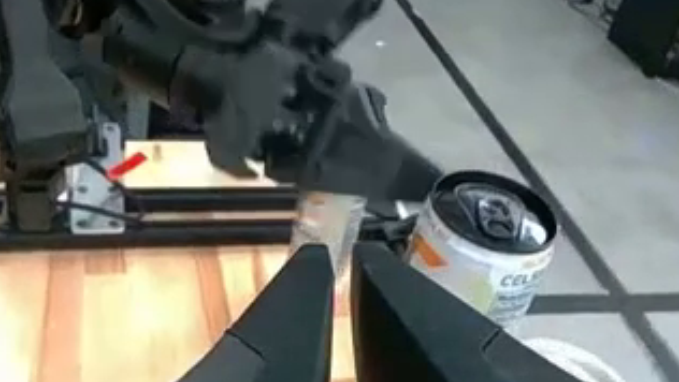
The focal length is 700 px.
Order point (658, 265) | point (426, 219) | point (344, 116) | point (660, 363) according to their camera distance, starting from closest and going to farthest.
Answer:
point (426, 219) → point (344, 116) → point (660, 363) → point (658, 265)

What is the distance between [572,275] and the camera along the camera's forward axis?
7.024 ft

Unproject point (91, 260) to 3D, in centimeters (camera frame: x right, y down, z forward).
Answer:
(-24.2, 6.8, 66.5)

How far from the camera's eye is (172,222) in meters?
0.709

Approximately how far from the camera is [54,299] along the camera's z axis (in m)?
0.618

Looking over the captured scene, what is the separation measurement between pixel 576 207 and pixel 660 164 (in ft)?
1.917

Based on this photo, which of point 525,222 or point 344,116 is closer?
point 525,222

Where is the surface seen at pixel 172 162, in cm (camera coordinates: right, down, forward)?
(-19.6, -3.4, 80.4)

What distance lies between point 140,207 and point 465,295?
1.615 feet

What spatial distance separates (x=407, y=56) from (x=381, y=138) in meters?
2.871

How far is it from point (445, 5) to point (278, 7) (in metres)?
3.603

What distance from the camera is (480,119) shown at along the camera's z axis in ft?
9.193

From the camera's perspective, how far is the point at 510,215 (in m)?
0.301

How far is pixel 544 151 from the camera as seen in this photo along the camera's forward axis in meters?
2.700

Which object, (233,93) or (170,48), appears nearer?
(233,93)

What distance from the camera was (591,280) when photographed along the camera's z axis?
2141 millimetres

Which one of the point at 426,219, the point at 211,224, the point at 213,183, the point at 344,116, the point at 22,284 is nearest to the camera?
the point at 426,219

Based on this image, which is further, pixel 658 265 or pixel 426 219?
pixel 658 265

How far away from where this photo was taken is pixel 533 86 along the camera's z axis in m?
3.139

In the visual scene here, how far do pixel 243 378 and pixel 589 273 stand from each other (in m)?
2.234

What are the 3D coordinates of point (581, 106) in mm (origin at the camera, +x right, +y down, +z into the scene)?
(1028, -368, 3065)

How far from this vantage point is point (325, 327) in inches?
3.04

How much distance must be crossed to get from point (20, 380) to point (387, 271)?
542mm
